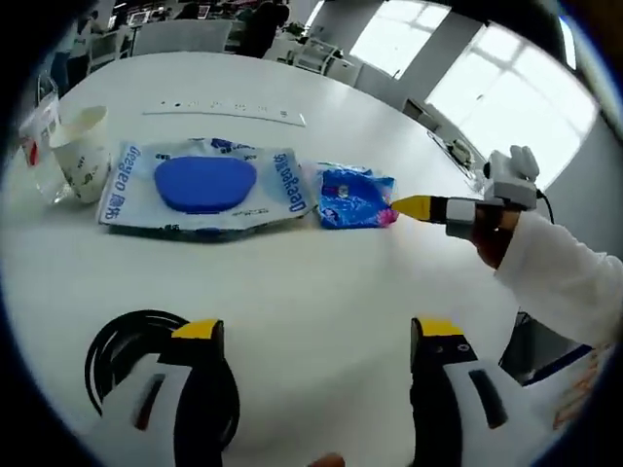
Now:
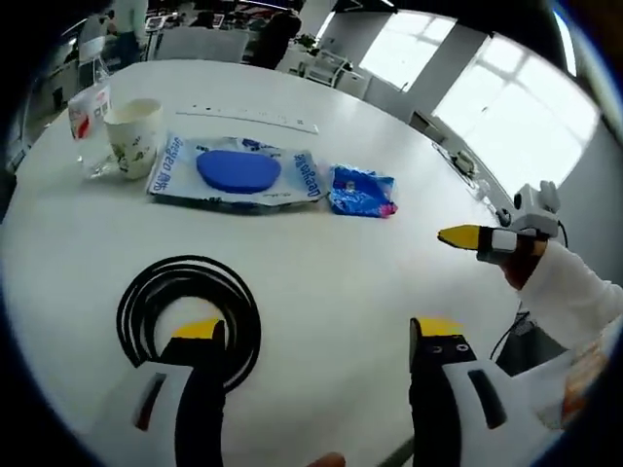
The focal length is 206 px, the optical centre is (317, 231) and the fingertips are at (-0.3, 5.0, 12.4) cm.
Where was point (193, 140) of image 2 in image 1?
[152, 147]
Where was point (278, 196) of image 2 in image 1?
[252, 213]
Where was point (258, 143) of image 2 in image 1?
[230, 143]
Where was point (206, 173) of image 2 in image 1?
[165, 191]
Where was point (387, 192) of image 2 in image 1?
[386, 194]
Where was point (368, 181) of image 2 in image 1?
[364, 183]
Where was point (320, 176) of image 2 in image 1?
[305, 183]
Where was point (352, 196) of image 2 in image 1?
[346, 203]
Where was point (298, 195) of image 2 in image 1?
[278, 210]
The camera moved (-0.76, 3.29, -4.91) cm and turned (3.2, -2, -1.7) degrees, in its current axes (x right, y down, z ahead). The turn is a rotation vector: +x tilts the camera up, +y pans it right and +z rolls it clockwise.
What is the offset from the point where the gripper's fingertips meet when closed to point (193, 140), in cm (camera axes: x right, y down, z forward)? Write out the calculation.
In image 1: (152, 147)
Lens distortion: too large to triangulate
Estimated depth ≈ 22.1 cm
Right of the camera ≈ -16.7 cm
Down from the camera ≈ -12.2 cm
Offset = (right, down, depth) − fingertips = (-16.7, -12.2, 22.1) − (-0.3, 5.0, 12.4) = (-16.4, -17.2, 9.7) cm
Is that point where the fingertips would close? no
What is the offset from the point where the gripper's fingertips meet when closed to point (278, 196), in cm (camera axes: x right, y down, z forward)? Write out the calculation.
In image 1: (252, 213)
Lens distortion: small
Corrected for the turn = (252, 213) rotated by (-3.2, 2, 1.7) degrees = (260, 223)
Parallax in y = 223 − 196 = 27 px
Pixels from centre = 223 − 231 = -8 px
Depth = (focal length × move down − pixels from centre × move ahead) ÷ parallax = (206 × 3.29 − (-8) × (-4.91)) ÷ 27 = (677.74 − 39.28) ÷ 27 = 638.46 ÷ 27 = 23.6 cm
Right of the camera = (x − centre x) × depth ÷ focal length = (278 − 317) × 23.6 ÷ 206 = -4.5 cm
Down from the camera = (y − centre y) × depth ÷ focal length = (196 − 231) × 23.6 ÷ 206 = -4.0 cm
Offset = (right, down, depth) − fingertips = (-4.5, -4.0, 23.6) − (-0.3, 5.0, 12.4) = (-4.2, -9.0, 11.2) cm
Is that point where the fingertips would close? no
